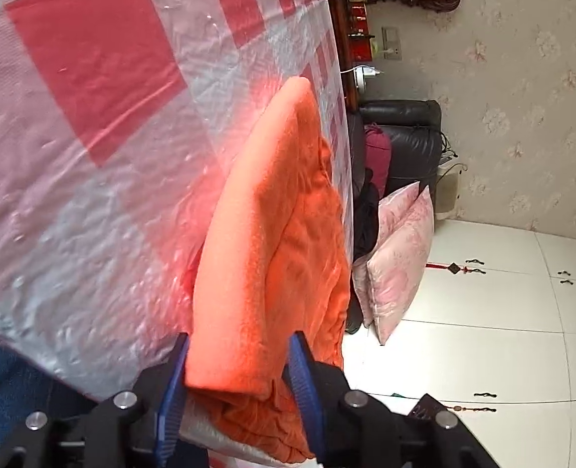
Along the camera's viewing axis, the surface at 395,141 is 125.4 cm out.
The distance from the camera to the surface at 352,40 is 106.0 cm.
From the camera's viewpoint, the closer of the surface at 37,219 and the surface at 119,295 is the surface at 37,219.
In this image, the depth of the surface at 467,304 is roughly 138.1 cm.
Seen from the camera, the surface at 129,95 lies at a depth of 8.2 cm.
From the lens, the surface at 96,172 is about 7.4 cm away.
